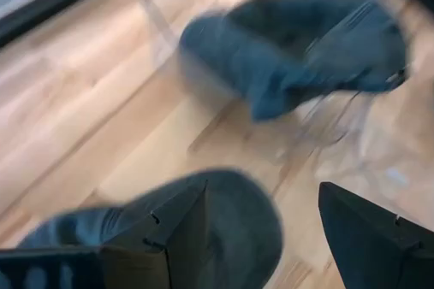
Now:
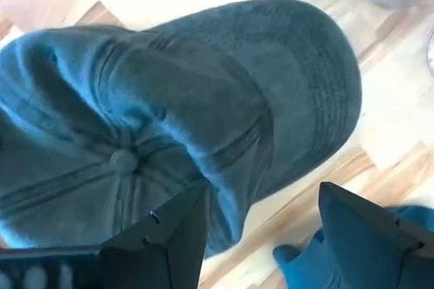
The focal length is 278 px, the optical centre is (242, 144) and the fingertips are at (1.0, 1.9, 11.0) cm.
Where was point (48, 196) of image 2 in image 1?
out of view
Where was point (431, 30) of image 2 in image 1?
[311, 168]
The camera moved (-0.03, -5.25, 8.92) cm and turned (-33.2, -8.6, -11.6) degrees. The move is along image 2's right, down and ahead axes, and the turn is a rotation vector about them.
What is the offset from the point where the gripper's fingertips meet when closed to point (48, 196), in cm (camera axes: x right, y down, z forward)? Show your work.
Match in image 1: out of view, so can't triangulate
Estimated depth ~ 14.6 cm
Right of the camera = (x - centre x) * depth / focal length = (48 - 242) * 14.6 / 278 = -10.2 cm
Down from the camera = (y - centre y) * depth / focal length = (196 - 144) * 14.6 / 278 = 2.7 cm
Offset = (right, down, depth) - fingertips = (-10.2, 2.7, 14.6) - (1.0, 1.9, 11.0) = (-11.2, 0.8, 3.6) cm
Between the fingers? no
